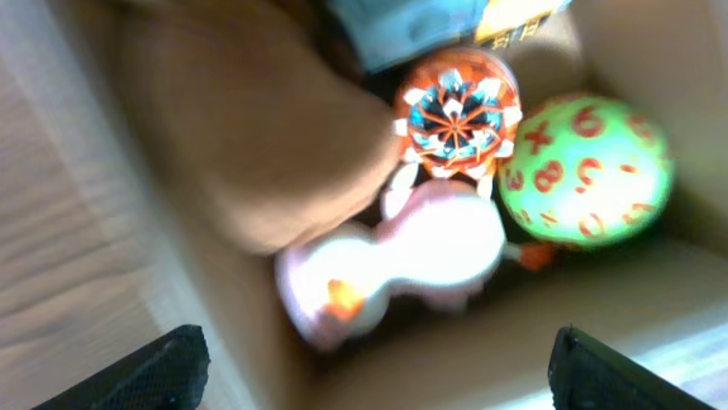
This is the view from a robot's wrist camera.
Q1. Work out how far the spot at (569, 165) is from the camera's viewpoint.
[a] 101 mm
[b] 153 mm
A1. b

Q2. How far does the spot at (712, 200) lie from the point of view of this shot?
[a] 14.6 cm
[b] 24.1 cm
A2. a

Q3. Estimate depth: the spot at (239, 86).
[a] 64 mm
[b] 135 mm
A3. b

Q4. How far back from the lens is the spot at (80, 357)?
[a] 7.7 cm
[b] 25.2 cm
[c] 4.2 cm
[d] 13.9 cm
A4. b

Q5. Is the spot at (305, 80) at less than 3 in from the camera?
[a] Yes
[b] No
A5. b

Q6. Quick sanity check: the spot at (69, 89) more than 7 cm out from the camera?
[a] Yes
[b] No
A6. a

